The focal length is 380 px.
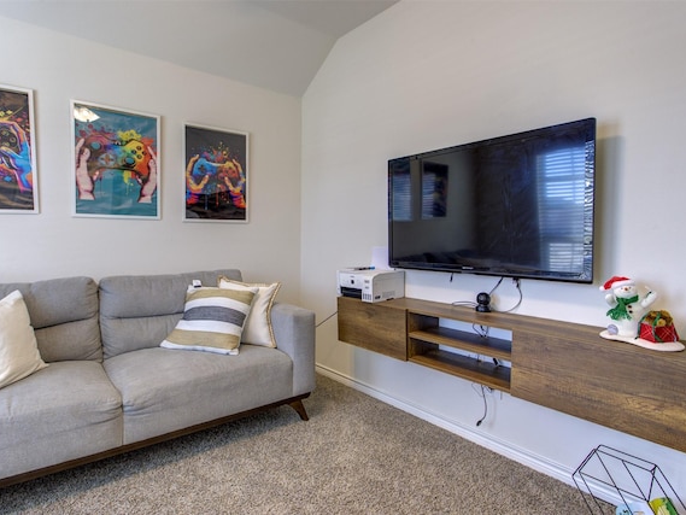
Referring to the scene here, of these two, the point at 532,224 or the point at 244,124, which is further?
the point at 244,124

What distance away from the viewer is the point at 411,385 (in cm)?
250

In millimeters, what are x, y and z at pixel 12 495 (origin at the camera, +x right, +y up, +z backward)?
(-1420, -1020, -1590)

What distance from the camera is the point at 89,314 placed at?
2183 millimetres

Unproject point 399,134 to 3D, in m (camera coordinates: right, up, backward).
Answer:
(0.37, 0.80, -2.52)

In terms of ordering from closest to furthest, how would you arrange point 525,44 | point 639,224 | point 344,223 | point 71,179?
1. point 639,224
2. point 525,44
3. point 71,179
4. point 344,223

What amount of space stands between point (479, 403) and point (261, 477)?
122 centimetres

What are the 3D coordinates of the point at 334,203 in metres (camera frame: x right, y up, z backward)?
(-0.07, 0.43, -3.04)

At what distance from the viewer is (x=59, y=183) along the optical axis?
2298mm

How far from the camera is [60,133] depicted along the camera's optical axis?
7.49ft

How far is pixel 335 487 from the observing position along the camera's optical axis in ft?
5.67

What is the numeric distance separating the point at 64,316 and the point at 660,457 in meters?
2.90

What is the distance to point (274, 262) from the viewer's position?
3.27 m

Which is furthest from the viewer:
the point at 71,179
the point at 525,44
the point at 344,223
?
the point at 344,223

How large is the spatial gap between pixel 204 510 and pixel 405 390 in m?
1.40

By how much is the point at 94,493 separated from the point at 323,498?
997mm

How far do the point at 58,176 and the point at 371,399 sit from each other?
8.15 ft

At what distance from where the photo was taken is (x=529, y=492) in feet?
5.70

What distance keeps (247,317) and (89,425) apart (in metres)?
0.98

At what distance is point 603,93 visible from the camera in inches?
66.5

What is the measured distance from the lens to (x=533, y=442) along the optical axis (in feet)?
6.38

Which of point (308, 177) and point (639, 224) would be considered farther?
point (308, 177)

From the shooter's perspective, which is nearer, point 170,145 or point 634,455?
point 634,455
